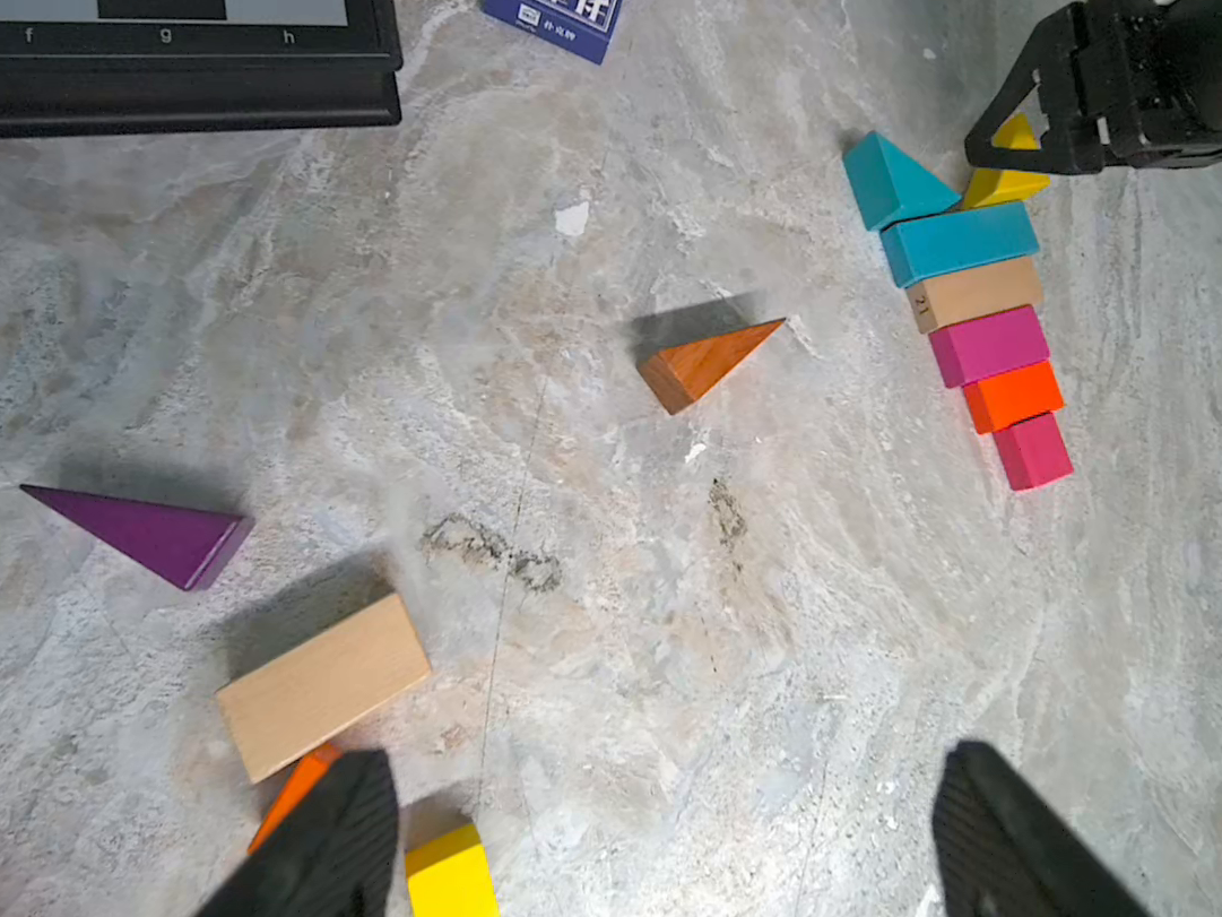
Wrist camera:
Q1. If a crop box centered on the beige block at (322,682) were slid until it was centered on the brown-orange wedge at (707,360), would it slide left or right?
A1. Right.

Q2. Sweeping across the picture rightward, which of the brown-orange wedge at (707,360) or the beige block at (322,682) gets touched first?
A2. The beige block.

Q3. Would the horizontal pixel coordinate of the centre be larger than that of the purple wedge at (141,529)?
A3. Yes.

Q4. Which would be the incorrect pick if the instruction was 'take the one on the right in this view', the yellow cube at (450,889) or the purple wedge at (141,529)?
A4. The purple wedge.

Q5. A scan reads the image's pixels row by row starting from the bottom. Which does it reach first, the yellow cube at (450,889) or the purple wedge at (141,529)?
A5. The yellow cube.

